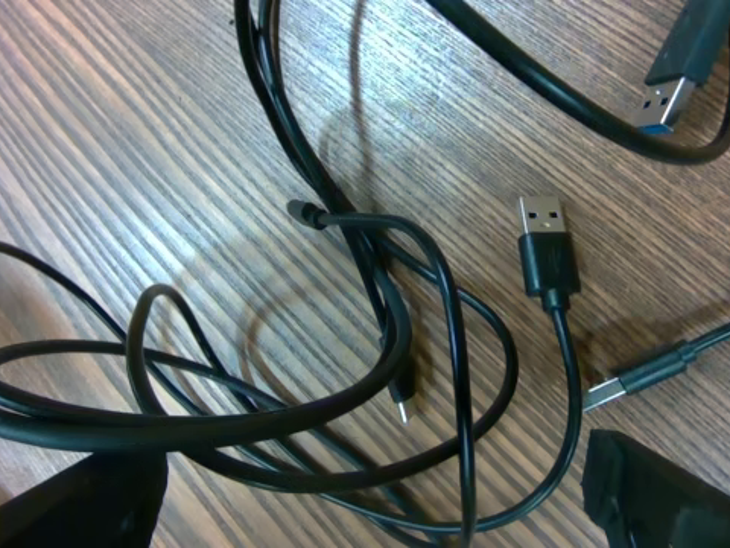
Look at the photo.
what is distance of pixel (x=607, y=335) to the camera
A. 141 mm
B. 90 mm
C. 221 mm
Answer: A.
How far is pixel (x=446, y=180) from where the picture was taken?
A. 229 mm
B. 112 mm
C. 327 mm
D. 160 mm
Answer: D.
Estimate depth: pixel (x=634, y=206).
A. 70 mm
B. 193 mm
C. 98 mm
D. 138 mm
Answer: D.
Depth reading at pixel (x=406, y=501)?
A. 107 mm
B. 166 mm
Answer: B.
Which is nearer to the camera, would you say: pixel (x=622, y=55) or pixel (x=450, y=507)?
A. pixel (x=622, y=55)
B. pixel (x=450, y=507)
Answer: A.
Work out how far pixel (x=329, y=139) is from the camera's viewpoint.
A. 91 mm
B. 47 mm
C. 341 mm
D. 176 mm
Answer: D.
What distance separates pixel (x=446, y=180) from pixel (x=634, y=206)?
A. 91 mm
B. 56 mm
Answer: B.
